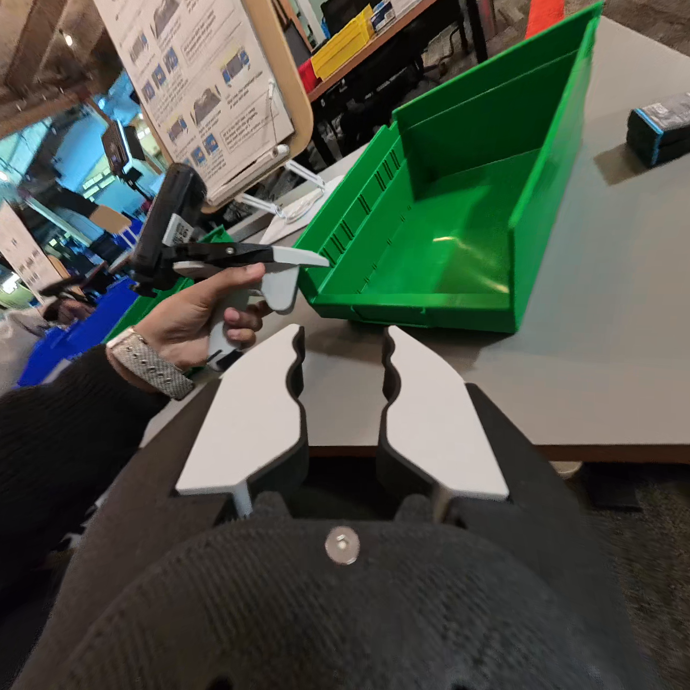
**Question:** I need to know which of point (274, 81) and point (452, 47) is farther from the camera.
(1) point (274, 81) (2) point (452, 47)
**Answer:** 2

**Question:** Is the gap between the camera and point (648, 124) smaller than 10 cm?
(1) Yes (2) No
**Answer:** 2

**Question:** Estimate depth: point (643, 18).
(1) 166.2 cm (2) 267.4 cm (3) 430.1 cm
**Answer:** 1

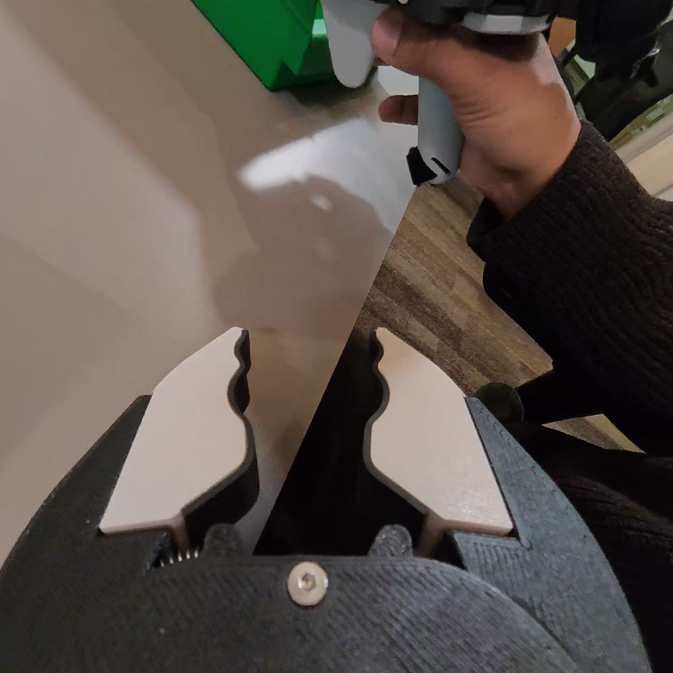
**Question:** I need to know which of point (629, 657) and point (339, 542) is farther from the camera.
(1) point (339, 542) (2) point (629, 657)
**Answer:** 1

**Question:** Is the gap between the camera and point (632, 643) smaller than 10 cm?
(1) Yes (2) No
**Answer:** 1

**Question:** Estimate depth: point (527, 279).
(1) 34.8 cm (2) 23.4 cm
**Answer:** 2

